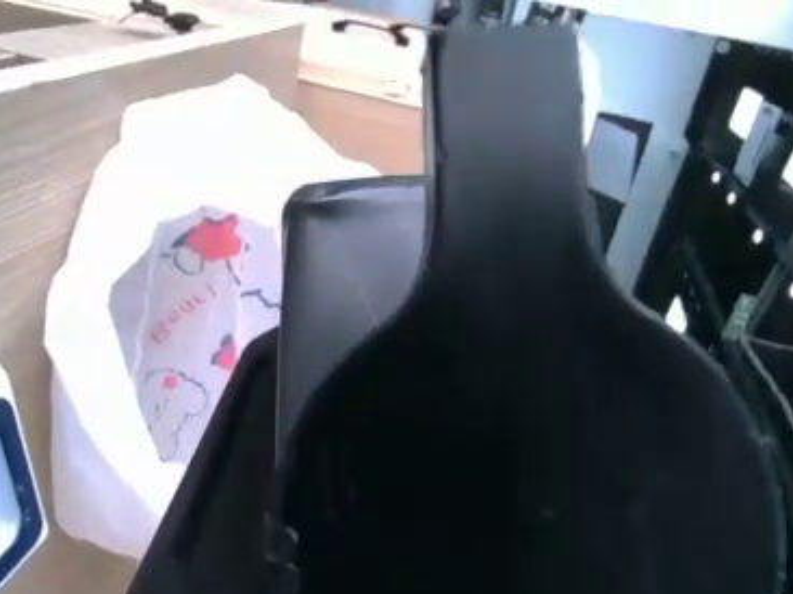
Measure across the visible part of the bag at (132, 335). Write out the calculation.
Real size ≈ 28.0 cm
Edge pixels: (53, 464), (275, 102)
Size in the image = sqrt((275 - 53)^2 + (464 - 102)^2) = 425 px
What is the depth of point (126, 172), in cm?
41.5
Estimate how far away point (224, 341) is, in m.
0.596
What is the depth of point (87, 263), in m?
0.364
